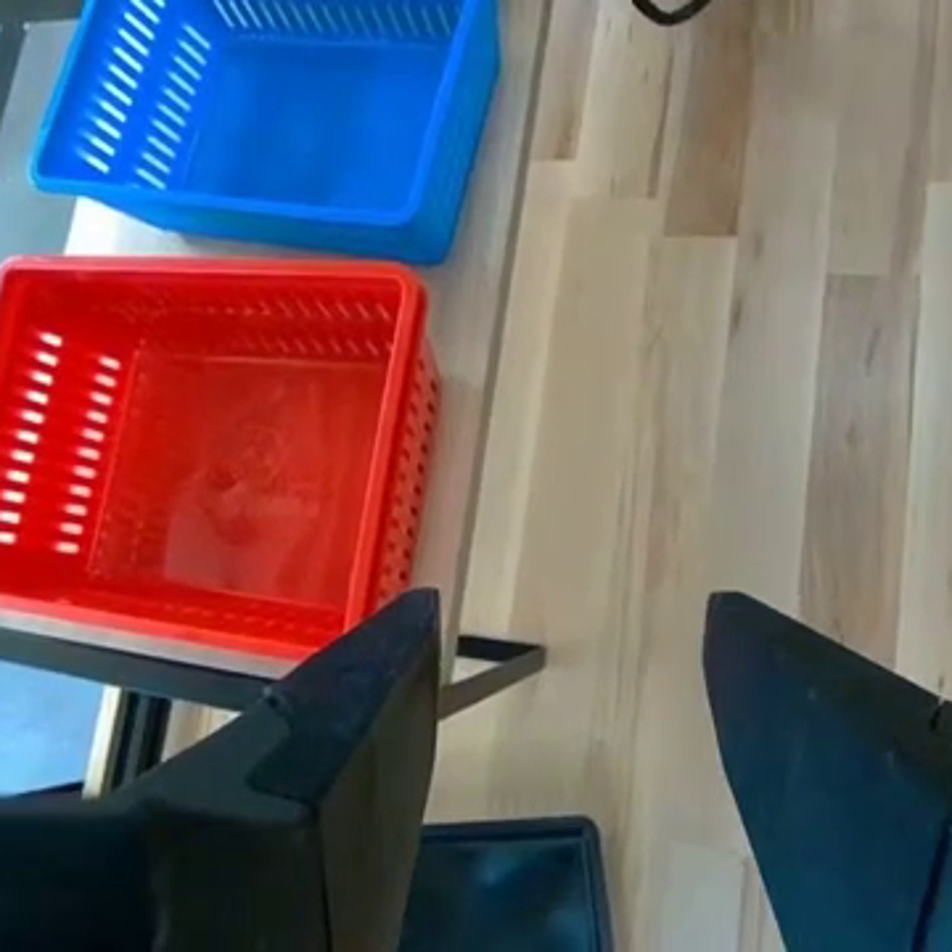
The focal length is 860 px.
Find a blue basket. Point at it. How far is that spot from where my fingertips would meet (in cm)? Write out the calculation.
Where the fingertips would meet: at (591, 634), depth ≈ 11.0 cm
Blue basket: at (268, 120), depth ≈ 35.0 cm
Ahead = object depth - fingertip depth = 35.0 - 11.0 = 24.0 cm
Right of the fingertips ≈ -11.0 cm
Down from the fingertips ≈ -16.8 cm
Distance = √(ahead² + right² + down²) = √(24.0² + (-11.0)² + (-16.8)²) = 31.3 cm
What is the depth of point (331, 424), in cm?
31.0
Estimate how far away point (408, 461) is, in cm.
27.1
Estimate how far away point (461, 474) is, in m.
0.30
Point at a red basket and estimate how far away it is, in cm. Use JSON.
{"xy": [191, 466], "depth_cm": 32.0}
